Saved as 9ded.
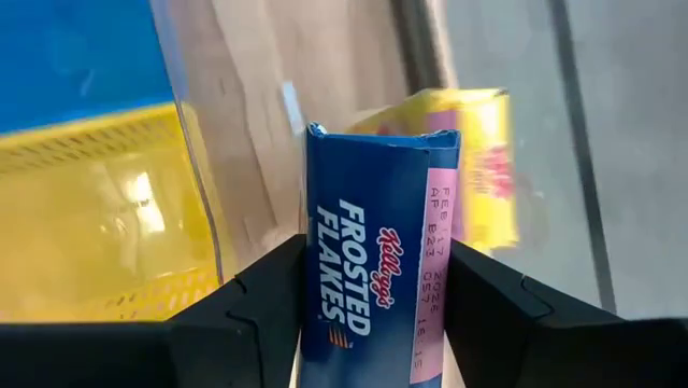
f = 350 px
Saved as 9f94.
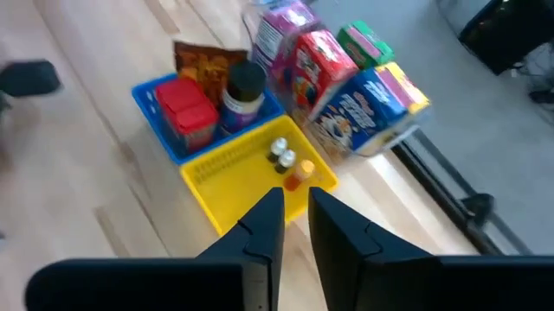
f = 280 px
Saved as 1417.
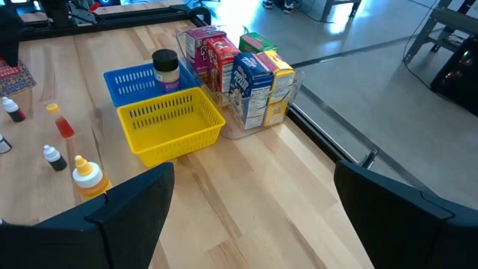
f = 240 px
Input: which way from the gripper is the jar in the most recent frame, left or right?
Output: left
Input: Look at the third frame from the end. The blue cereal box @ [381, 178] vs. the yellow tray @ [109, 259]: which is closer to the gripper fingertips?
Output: blue cereal box
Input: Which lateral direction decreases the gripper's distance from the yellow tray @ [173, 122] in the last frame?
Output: left
